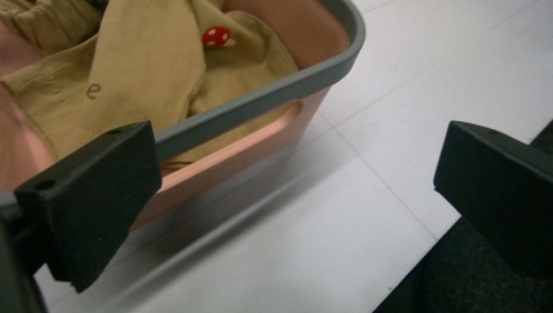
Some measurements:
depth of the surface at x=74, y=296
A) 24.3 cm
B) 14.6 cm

B)

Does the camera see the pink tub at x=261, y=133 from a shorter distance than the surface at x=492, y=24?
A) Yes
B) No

A)

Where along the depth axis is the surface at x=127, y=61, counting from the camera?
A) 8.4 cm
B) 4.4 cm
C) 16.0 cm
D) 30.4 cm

C)

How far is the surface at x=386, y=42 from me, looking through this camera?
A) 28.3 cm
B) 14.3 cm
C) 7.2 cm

A)

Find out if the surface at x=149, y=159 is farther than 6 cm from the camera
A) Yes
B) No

A)

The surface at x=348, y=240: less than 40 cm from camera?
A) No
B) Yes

B)

